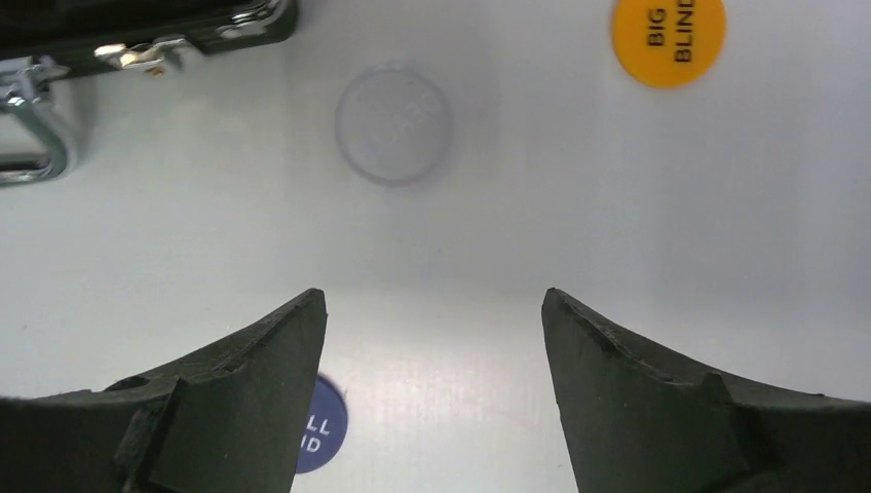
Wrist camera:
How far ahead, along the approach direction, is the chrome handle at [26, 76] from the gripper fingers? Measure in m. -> 0.054 m in the pointing direction.
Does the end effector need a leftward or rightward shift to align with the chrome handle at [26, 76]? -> From what I can see, left.
